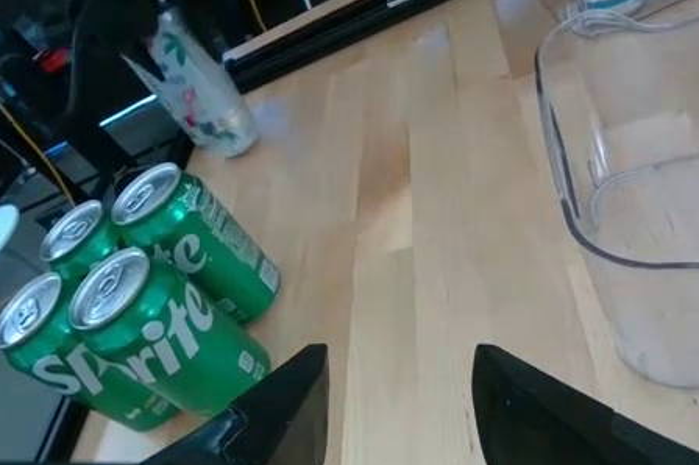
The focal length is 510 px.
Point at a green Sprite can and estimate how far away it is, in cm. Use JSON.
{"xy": [47, 354], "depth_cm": 29.5}
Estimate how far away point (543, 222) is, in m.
0.319
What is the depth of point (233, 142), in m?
0.561
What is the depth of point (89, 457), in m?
0.382
